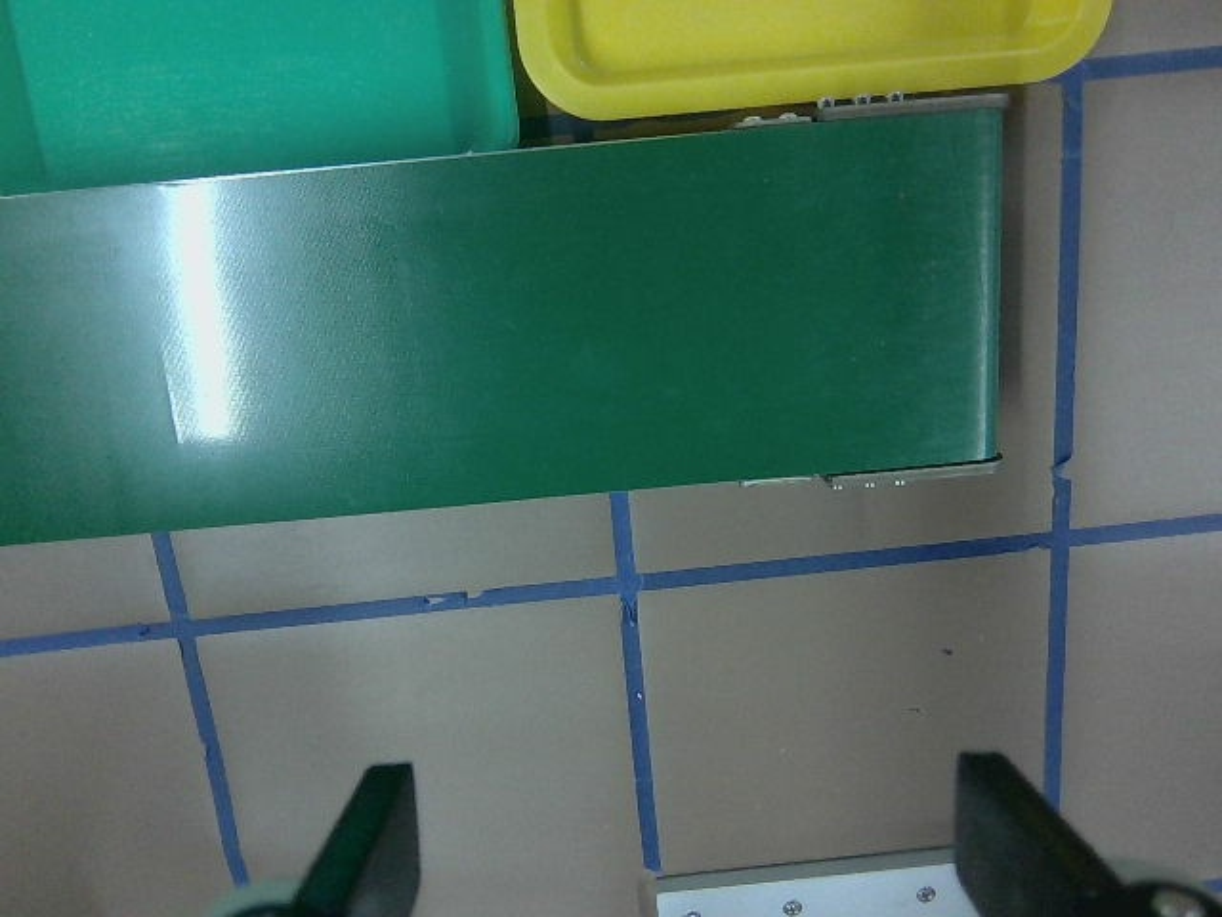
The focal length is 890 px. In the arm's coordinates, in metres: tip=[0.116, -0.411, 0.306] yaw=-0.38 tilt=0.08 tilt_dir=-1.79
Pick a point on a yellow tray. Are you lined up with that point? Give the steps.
Yellow tray: pixel (608, 58)
Going straight down, the gripper lands at: (635, 484)
Gap right in the image ≈ -0.006 m
Gap up in the image ≈ 0.193 m
Image right, in the arm's axes = (cos(yaw), sin(yaw)) = (cos(-0.38), sin(-0.38)) = (0.929, -0.371)
Image up, in the arm's axes = (-sin(yaw), cos(yaw)) = (0.371, 0.929)
Move = gap right × image right + gap up × image up = -0.006 × (0.929, -0.371) + 0.193 × (0.371, 0.929) = (0.066, 0.182) m
Target = tip + move = (0.116, -0.411) + (0.066, 0.182) = (0.182, -0.229) m
Distance to move = √(0.066² + 0.182²) = 0.194 m
Lined up (within 0.02 m)? 0.194 ≥ 0.02, so no
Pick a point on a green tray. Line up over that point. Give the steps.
Green tray: pixel (121, 90)
Going straight down, the gripper lands at: (635, 484)
Gap right in the image ≈ -0.236 m
Gap up in the image ≈ 0.186 m
Image right, in the arm's axes = (cos(yaw), sin(yaw)) = (cos(-0.38), sin(-0.38)) = (0.929, -0.371)
Image up, in the arm's axes = (-sin(yaw), cos(yaw)) = (0.371, 0.929)
Move = gap right × image right + gap up × image up = -0.236 × (0.929, -0.371) + 0.186 × (0.371, 0.929) = (-0.150, 0.260) m
Target = tip + move = (0.116, -0.411) + (-0.150, 0.260) = (-0.034, -0.151) m
Distance to move = √((-0.150)² + 0.260²) = 0.300 m
Lined up before moving (within 0.02 m)? 0.300 ≥ 0.02, so no
